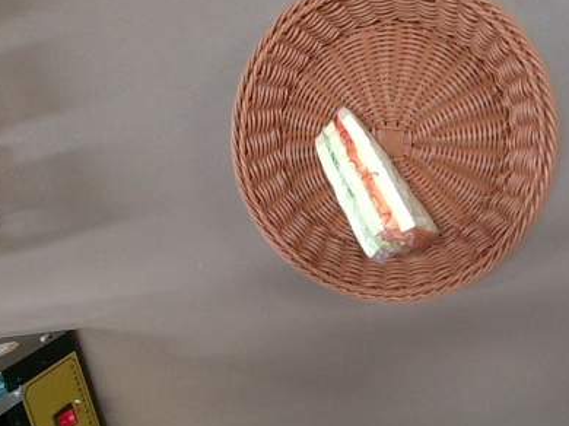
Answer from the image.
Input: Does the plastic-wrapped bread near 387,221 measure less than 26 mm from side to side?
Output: No.
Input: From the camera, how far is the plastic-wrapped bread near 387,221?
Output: I'd estimate 462 mm.
